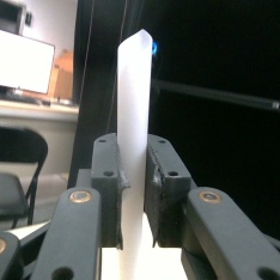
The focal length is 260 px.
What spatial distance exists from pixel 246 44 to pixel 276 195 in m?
0.70

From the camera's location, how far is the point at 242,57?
51.13 inches

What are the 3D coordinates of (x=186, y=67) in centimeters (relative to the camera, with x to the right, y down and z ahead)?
(25.0, -40.4, 149.3)

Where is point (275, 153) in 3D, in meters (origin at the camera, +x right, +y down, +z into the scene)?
(0.586, 0.060, 1.218)

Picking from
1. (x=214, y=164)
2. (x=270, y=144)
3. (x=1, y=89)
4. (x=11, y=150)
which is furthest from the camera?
(x=1, y=89)

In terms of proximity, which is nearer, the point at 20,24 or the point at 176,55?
the point at 176,55

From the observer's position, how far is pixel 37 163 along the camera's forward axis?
3.356 feet

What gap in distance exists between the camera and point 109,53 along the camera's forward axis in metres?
1.51

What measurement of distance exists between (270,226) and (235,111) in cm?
54.0

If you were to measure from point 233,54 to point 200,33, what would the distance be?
0.23m

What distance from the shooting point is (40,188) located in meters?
1.89

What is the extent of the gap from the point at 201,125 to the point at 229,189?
0.35 metres

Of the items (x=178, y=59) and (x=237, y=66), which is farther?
(x=178, y=59)

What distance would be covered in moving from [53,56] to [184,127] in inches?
43.11

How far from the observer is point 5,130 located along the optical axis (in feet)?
2.83

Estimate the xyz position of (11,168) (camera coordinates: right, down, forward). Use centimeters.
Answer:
(-80.2, 17.6, 152.9)

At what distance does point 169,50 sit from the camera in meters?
1.55

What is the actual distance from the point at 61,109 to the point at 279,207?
140.8 cm

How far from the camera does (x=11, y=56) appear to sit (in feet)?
5.37

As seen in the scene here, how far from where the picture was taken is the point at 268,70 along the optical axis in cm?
123.1

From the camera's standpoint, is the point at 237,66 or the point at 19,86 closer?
the point at 237,66

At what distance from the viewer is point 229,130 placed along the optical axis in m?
1.34

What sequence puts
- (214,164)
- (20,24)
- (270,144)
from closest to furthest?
(270,144) < (214,164) < (20,24)
